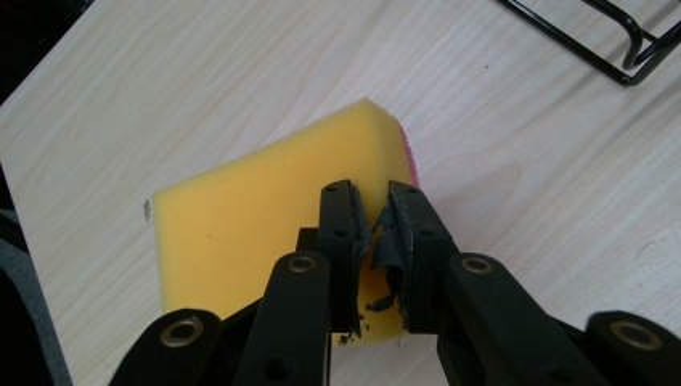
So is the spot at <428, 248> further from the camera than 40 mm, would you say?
yes

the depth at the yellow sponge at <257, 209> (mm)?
133 mm or so.

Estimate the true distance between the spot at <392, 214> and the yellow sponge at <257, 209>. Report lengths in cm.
I get 5.4 cm.

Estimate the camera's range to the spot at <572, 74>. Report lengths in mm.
170 mm from the camera.

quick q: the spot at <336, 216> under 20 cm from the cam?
yes

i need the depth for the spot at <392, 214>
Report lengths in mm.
Maybe 106 mm.

